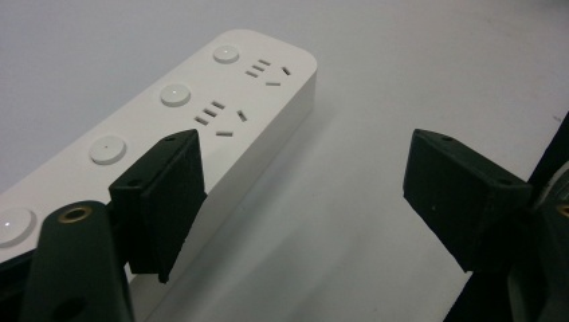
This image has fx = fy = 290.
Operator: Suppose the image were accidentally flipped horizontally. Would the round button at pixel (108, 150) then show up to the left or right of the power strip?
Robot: right
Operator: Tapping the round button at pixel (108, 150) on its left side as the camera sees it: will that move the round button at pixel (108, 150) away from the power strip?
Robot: no
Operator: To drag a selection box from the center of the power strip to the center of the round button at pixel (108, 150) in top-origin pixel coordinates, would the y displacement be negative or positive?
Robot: positive
